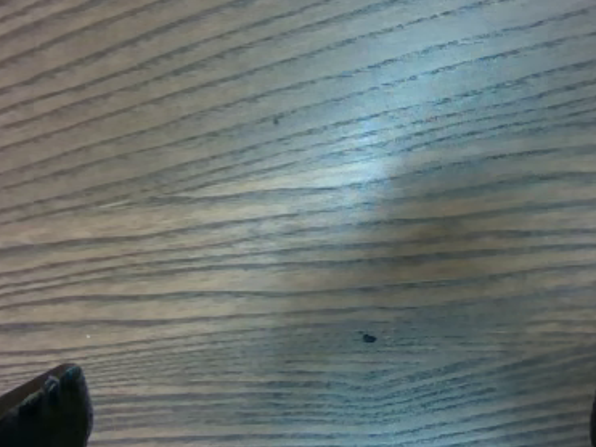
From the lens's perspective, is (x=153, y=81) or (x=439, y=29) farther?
(x=153, y=81)

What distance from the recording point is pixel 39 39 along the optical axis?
20.1 centimetres

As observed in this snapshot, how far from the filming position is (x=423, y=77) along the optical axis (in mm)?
169

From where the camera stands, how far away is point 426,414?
0.179 metres

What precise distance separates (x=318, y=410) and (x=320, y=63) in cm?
12.2

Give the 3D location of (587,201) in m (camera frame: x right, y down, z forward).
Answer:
(0.093, -0.007, 0.160)

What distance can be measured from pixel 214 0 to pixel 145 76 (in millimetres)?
37

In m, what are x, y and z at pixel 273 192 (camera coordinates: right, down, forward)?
(-0.008, -0.011, 0.185)

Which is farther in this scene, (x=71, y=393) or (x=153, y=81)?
(x=153, y=81)

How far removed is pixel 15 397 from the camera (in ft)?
0.267

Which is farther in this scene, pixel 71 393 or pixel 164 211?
pixel 164 211

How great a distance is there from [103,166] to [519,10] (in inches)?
6.15

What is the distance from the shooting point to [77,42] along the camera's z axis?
197mm

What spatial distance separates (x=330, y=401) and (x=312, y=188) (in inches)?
2.97

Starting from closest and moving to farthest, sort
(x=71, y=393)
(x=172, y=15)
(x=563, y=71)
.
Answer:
(x=71, y=393), (x=563, y=71), (x=172, y=15)

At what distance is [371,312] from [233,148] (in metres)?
0.075

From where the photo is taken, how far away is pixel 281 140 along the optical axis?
0.598ft

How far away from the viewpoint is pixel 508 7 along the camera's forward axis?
16.1 centimetres

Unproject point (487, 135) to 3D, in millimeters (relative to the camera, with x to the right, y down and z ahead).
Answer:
(62, -29, 166)

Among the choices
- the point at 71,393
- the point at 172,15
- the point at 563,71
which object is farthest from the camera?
the point at 172,15

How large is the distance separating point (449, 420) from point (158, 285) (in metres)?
0.115

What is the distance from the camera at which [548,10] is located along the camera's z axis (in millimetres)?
158

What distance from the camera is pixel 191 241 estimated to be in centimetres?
19.4
